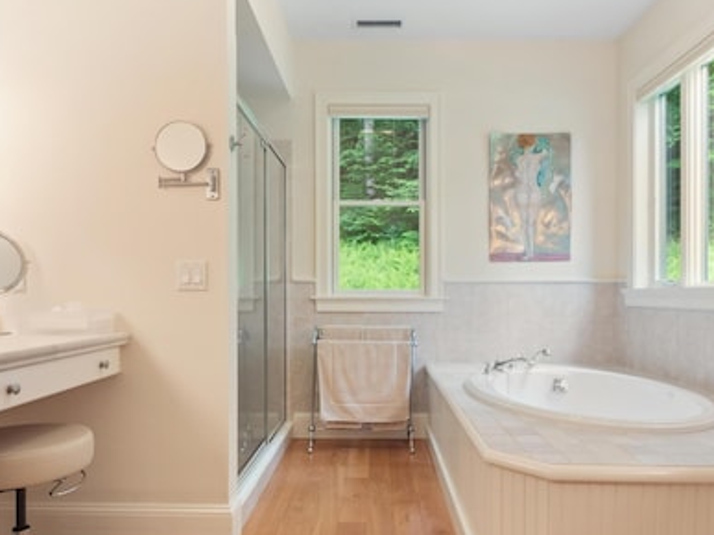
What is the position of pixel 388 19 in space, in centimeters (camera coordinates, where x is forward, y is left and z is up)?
(340, -21, 149)

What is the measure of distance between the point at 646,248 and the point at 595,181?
0.57 meters

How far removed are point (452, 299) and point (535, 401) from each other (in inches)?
33.3

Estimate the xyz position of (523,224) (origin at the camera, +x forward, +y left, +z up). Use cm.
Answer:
(356, -111, 28)

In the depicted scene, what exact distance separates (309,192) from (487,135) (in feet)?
4.06

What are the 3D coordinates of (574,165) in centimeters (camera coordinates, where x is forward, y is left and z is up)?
(356, -145, 68)

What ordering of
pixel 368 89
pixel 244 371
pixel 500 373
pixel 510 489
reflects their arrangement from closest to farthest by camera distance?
pixel 510 489
pixel 244 371
pixel 500 373
pixel 368 89

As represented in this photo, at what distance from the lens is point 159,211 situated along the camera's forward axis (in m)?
2.15

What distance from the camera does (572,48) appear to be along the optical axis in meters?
3.60

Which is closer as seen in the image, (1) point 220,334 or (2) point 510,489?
(2) point 510,489

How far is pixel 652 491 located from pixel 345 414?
2128 mm

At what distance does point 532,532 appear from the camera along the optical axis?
144 cm

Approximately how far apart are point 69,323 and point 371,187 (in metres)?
2.19

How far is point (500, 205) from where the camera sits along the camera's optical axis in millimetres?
3568

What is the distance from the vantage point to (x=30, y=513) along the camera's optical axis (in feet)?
7.03

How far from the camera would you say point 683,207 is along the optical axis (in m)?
2.87

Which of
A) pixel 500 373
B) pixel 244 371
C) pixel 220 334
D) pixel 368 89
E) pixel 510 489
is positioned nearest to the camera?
pixel 510 489

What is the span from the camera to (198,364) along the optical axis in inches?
83.4

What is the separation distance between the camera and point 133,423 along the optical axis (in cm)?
213

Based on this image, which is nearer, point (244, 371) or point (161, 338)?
point (161, 338)

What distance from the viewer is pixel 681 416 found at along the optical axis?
7.04ft

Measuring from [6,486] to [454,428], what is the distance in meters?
1.56
